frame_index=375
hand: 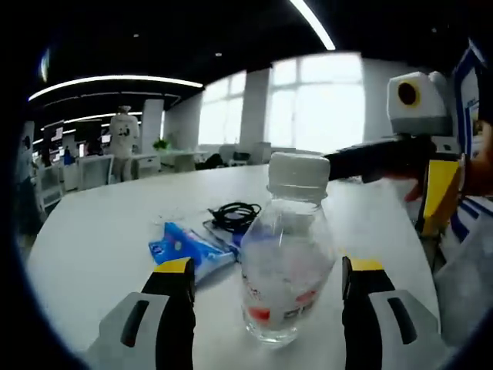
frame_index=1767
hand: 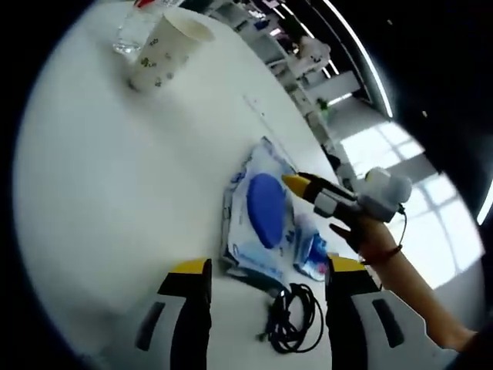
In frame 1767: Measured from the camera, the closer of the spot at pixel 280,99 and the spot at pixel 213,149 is the spot at pixel 213,149.
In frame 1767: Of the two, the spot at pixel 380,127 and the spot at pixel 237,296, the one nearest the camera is the spot at pixel 237,296.
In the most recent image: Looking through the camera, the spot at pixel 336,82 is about 421 cm away.
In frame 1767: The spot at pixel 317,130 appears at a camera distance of 317 cm.
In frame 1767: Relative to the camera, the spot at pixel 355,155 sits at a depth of 329 cm.
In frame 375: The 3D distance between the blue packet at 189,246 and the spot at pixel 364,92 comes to 267 cm.
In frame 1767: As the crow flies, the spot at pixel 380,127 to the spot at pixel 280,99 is 422 cm.
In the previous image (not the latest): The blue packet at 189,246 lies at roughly 23 cm from the camera.
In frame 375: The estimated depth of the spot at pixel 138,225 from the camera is 30 cm.
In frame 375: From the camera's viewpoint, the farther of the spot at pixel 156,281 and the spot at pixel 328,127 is the spot at pixel 328,127.
